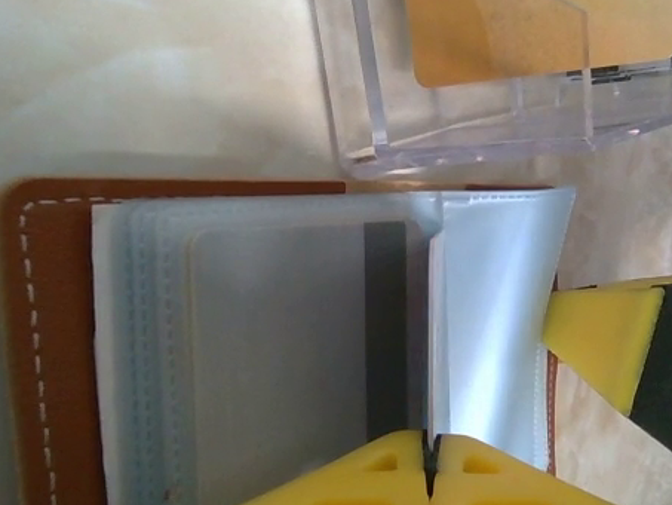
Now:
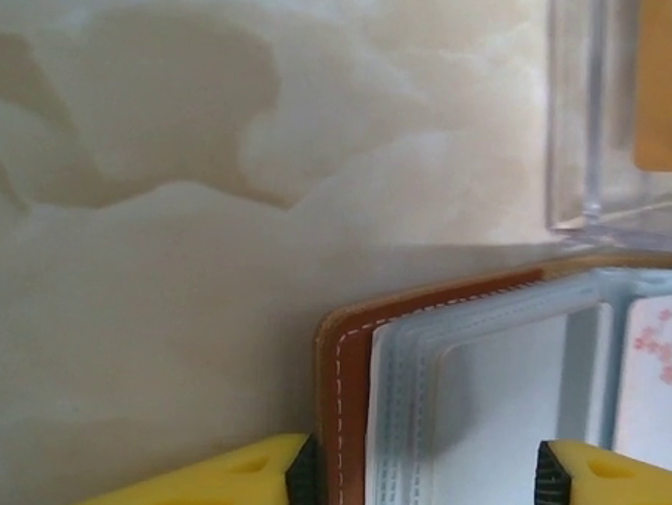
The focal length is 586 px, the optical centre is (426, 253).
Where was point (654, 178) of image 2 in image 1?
[443, 98]
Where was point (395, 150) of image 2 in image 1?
[115, 71]
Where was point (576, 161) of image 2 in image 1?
[354, 82]
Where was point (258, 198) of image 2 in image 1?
out of view
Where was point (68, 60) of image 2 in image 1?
out of view
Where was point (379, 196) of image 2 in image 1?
[103, 129]
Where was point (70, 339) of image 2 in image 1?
out of view
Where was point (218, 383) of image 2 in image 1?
out of view
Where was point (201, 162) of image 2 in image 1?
out of view
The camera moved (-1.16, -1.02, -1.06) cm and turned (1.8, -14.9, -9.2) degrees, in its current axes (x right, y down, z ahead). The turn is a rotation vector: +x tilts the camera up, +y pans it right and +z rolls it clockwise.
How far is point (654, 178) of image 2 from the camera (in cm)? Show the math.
Same point in image 1: (443, 98)
Lens distortion: small
With the camera's turn undone = (443, 98) rotated by (-1.8, 14.9, 9.2) degrees = (624, 128)
Parallax in y = 128 - 178 = -50 px
Pixels from centre = 128 - 253 = -125 px
Depth = (focal length × move down - pixels from centre × move ahead) / parallax = (586 × (-1.02) - (-125) × (-1.06)) / (-50) = (-597.72 - 132.5) / (-50) = -730.22 / (-50) = 14.6 cm
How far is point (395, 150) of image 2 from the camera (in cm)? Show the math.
Same point in image 1: (115, 71)
Lens distortion: small
With the camera's turn undone = (115, 71) rotated by (-1.8, 14.9, 9.2) degrees = (319, 75)
Parallax in x = 319 - 395 = -76 px
Pixels from centre = 319 - 426 = -107 px
Depth = (focal length × move right - pixels from centre × move ahead) / parallax = (586 × (-1.16) - (-107) × (-1.06)) / (-76) = (-679.76 - 113.42) / (-76) = -793.18 / (-76) = 10.4 cm
